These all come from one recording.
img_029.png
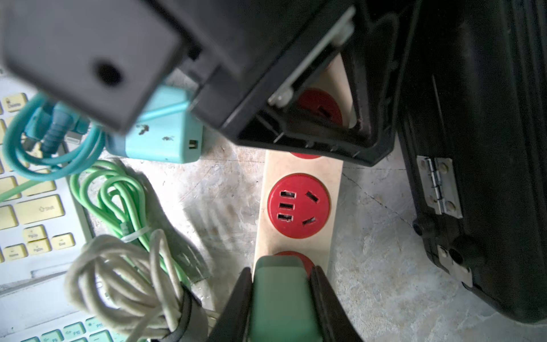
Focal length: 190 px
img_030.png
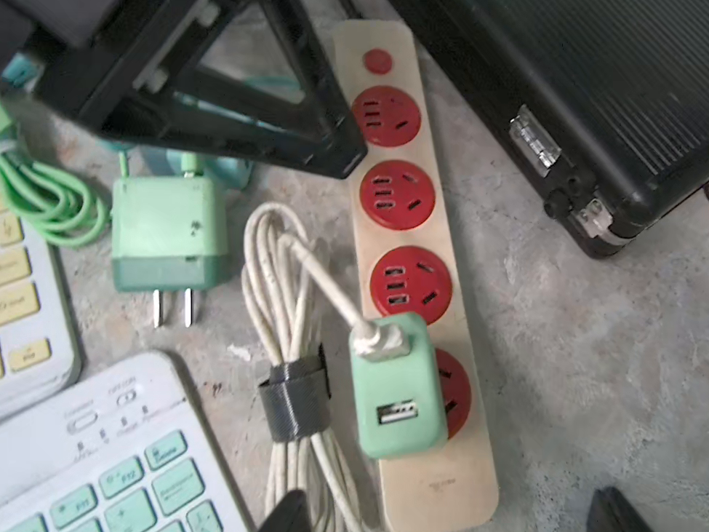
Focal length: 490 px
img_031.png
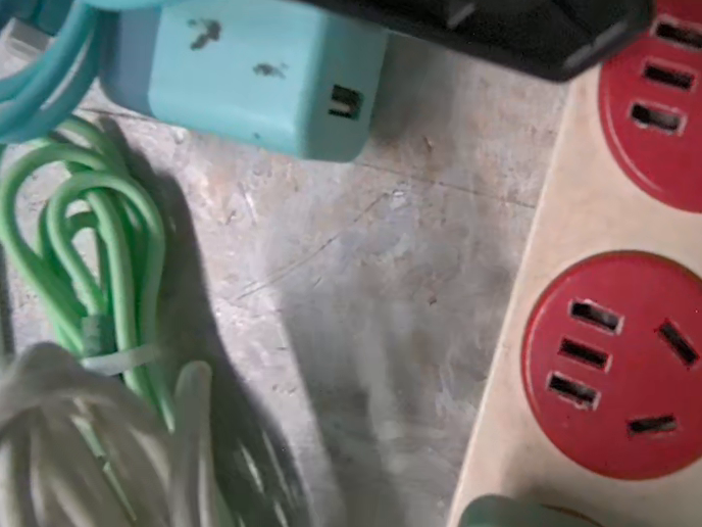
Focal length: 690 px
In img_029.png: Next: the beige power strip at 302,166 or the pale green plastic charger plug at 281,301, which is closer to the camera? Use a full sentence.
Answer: Checking the beige power strip at 302,166 against the pale green plastic charger plug at 281,301, the one with less depth is the pale green plastic charger plug.
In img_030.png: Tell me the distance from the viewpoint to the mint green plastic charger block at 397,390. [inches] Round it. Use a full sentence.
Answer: Measured from the camera, the mint green plastic charger block at 397,390 is 6 in away.
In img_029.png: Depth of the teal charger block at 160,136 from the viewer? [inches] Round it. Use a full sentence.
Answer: From where the picture was taken, the teal charger block at 160,136 is about 4 in away.
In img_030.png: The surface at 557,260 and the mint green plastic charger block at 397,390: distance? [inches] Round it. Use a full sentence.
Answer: The mint green plastic charger block at 397,390 lies at a distance from the surface at 557,260 of about 6 in.
